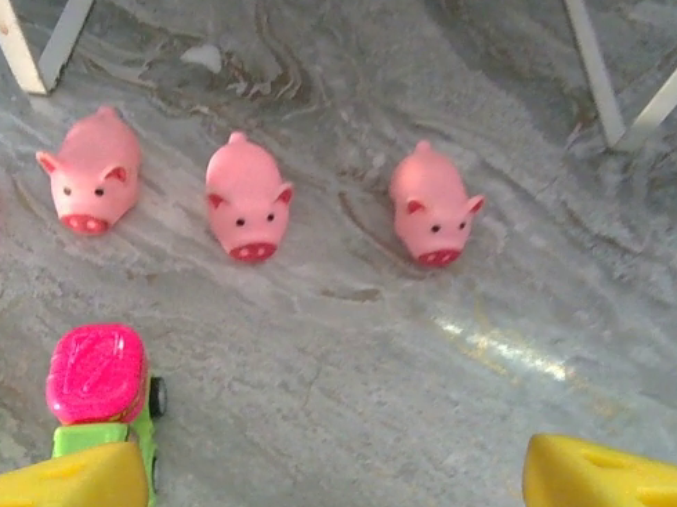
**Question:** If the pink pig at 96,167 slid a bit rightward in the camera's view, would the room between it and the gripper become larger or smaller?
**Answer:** smaller

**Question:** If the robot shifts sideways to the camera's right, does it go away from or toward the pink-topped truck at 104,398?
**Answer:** away from

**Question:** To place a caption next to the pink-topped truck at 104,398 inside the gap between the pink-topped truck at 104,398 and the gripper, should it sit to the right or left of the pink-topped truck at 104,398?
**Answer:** right

